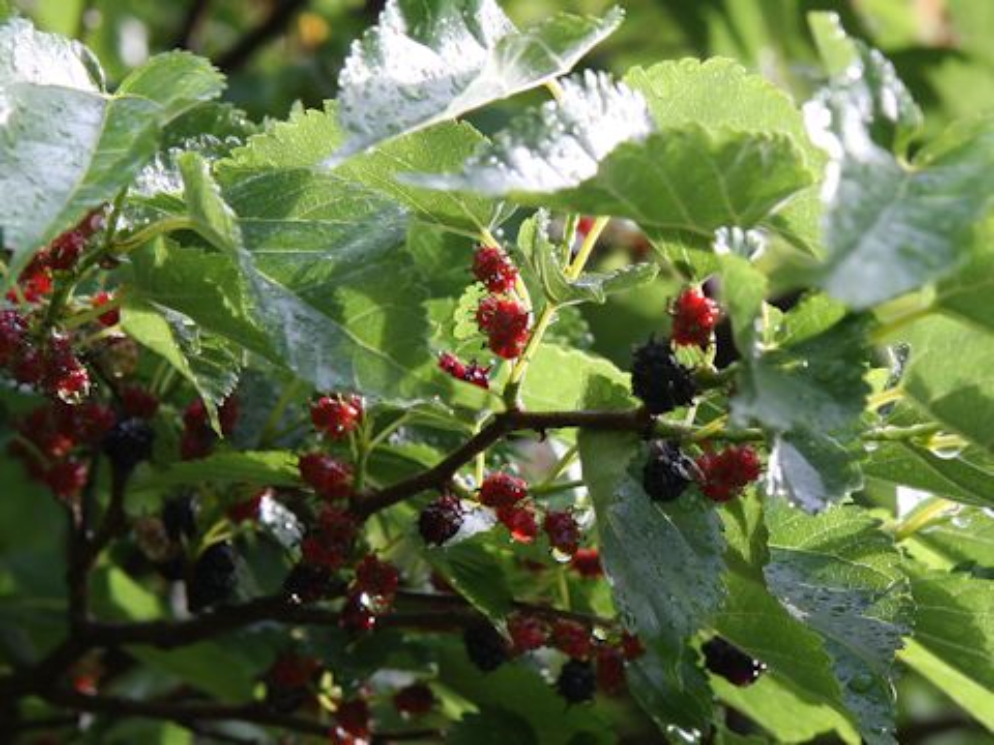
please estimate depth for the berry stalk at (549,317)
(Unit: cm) 69.3 centimetres.
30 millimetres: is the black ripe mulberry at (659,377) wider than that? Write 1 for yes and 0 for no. 0
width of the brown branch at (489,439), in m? 0.005 metres.
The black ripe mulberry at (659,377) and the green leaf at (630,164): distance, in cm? 6.6 centimetres.
